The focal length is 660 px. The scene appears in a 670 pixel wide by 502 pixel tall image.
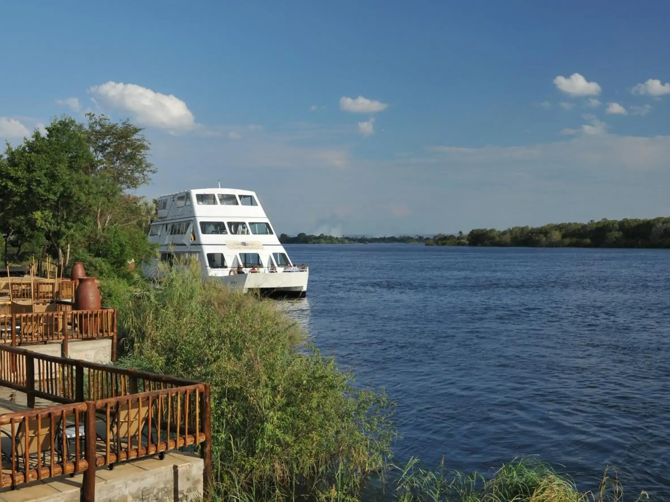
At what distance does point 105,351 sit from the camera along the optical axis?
48.8 ft

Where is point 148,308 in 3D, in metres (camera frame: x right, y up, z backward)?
(-4.87, -1.51, -17.25)

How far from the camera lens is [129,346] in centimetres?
1620

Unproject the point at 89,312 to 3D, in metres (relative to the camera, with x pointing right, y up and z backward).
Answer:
(-5.45, -1.38, -14.72)

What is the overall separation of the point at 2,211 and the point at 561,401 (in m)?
26.5

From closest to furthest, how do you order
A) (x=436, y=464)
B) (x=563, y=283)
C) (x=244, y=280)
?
(x=436, y=464) < (x=244, y=280) < (x=563, y=283)

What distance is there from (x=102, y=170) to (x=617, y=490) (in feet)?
145

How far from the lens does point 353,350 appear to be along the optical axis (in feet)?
68.2

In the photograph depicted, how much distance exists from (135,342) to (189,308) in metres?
1.74

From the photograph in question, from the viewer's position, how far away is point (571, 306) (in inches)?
1322

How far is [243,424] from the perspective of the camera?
8.83 metres

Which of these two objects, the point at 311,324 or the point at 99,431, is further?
the point at 311,324

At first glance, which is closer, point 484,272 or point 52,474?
point 52,474

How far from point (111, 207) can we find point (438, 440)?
2703cm

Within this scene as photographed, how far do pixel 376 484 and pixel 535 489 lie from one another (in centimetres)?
247

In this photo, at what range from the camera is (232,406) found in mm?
8826

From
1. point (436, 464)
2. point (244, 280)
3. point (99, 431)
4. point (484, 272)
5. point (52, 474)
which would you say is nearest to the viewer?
point (52, 474)

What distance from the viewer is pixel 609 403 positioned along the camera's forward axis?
14.2 m

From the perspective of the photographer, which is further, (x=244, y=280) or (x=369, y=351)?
(x=244, y=280)

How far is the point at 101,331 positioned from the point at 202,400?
331 inches

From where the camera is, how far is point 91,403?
6.41m

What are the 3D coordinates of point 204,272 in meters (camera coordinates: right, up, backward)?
(-6.52, -1.08, -32.84)

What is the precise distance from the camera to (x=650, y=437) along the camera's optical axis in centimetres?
1178
